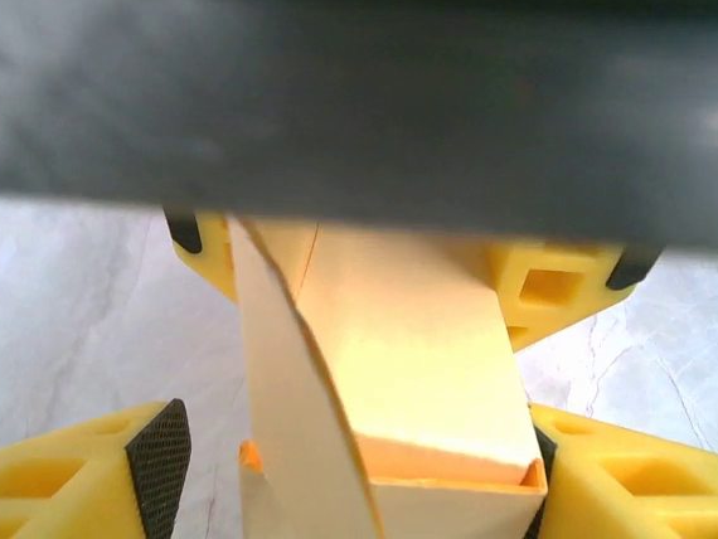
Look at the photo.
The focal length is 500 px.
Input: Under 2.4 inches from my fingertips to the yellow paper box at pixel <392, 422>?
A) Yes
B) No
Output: A) Yes
